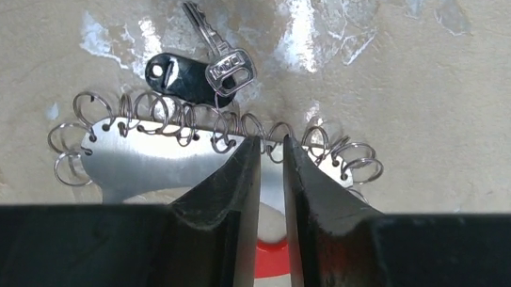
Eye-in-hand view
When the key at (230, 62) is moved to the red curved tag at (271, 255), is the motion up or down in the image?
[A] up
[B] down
[B]
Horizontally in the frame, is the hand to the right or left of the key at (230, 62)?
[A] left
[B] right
[B]
